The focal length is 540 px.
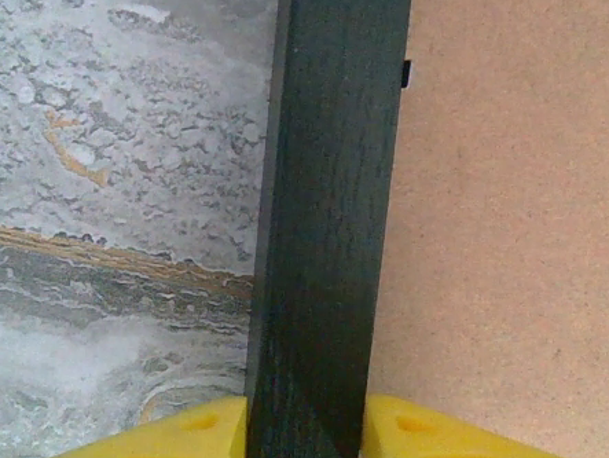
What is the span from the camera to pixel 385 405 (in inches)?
3.32

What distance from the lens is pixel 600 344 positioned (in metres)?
0.116

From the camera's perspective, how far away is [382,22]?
78mm

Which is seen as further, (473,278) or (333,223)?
(473,278)

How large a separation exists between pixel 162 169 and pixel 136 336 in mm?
33

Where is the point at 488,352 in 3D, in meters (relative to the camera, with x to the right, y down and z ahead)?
(0.038, 0.026, 0.113)

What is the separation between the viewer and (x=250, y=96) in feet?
0.341

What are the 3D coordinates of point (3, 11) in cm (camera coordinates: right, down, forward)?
(-5.4, -3.9, 9.5)

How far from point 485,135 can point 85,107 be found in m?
0.077

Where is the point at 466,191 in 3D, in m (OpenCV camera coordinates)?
(0.032, -0.007, 0.108)

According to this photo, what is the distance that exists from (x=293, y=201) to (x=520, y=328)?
63 mm

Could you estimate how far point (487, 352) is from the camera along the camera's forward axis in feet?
0.371

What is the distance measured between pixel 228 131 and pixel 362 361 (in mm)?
50

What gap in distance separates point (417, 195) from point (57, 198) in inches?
2.73

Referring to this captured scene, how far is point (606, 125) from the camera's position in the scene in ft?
0.362

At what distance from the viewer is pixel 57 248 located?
0.102 metres

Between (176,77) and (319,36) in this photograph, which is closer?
(319,36)

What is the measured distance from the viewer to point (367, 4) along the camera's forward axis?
0.077 meters

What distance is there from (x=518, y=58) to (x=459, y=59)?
0.040ft

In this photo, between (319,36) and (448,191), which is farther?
(448,191)

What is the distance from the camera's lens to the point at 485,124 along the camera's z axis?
10.7cm
